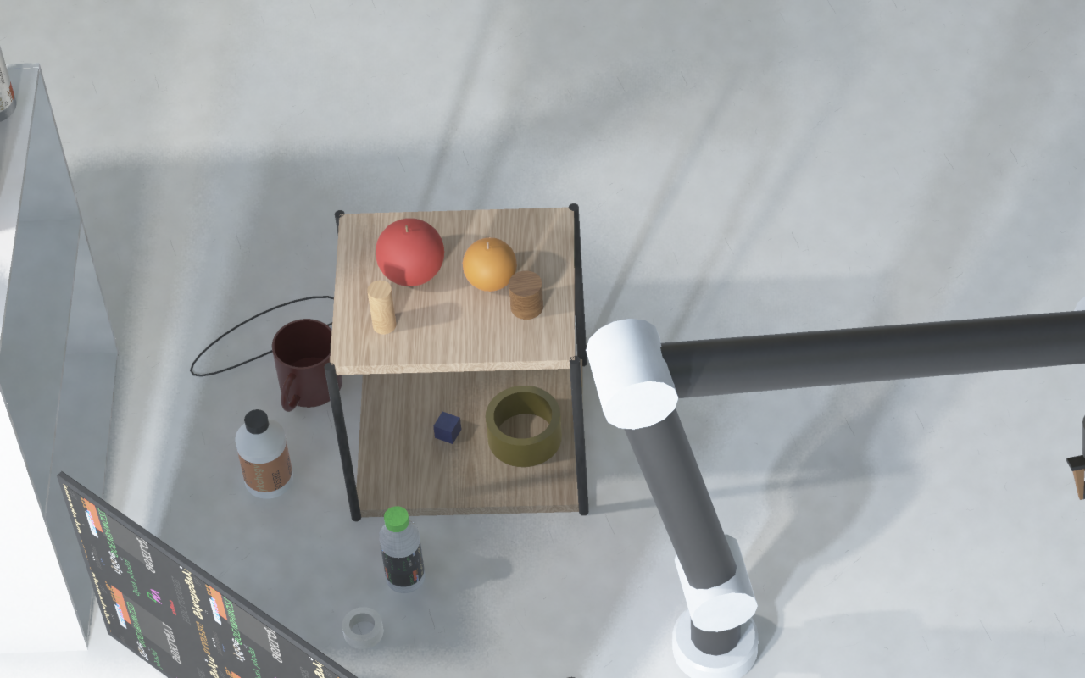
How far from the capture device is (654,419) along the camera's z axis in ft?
9.33

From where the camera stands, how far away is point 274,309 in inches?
145.10

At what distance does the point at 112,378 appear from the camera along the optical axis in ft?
11.86

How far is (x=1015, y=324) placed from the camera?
3.01 m

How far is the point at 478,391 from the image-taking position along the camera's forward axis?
3.56m

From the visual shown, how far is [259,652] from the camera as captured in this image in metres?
2.95

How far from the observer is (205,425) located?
3.57 metres

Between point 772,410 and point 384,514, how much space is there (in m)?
0.57

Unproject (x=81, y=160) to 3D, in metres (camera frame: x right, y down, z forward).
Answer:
(-0.666, -0.258, 3.877)

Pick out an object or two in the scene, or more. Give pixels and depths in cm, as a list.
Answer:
- mug (303, 363): 362.0 cm
- bottle (401, 552): 331.4 cm

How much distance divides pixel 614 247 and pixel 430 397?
364 millimetres

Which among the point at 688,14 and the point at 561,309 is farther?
the point at 688,14

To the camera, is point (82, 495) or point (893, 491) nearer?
point (82, 495)

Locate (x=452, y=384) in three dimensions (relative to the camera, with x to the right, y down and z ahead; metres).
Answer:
(-0.120, 0.060, 3.570)

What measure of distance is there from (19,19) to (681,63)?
1007 mm

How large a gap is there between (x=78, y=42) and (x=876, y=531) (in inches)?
57.27

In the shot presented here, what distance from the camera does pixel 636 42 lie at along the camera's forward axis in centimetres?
397.3

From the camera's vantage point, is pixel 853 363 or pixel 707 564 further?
pixel 707 564
